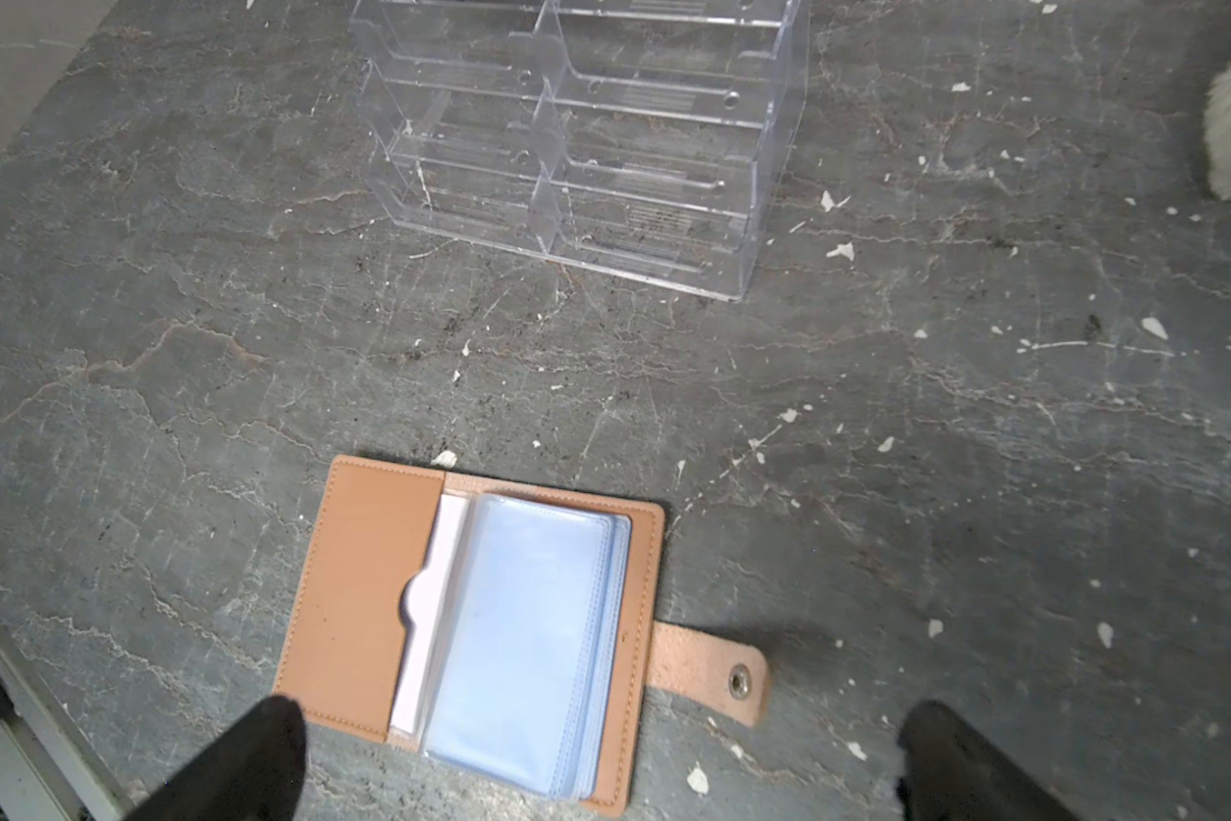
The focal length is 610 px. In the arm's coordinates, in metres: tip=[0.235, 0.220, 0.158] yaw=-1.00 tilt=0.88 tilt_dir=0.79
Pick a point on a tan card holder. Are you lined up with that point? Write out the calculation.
Tan card holder: pixel (379, 501)
Spot straight below the gripper: (701, 675)
Error right in the picture ~ -0.141 m
Error up in the picture ~ 0.067 m
Picture right, in the arm's axes = (cos(yaw), sin(yaw)) = (cos(-1.00), sin(-1.00)) = (0.540, -0.841)
Picture up, in the arm's axes = (-sin(yaw), cos(yaw)) = (0.841, 0.540)
Move = error right * picture right + error up * picture up = -0.141 * (0.540, -0.841) + 0.067 * (0.841, 0.540) = (-0.020, 0.155) m
Target = tip + move = (0.235, 0.220) + (-0.020, 0.155) = (0.215, 0.375) m
Length of the move = sqrt((-0.020)**2 + 0.155**2) = 0.156 m
Lined up (within 0.02 m)? 0.156 >= 0.02, so no
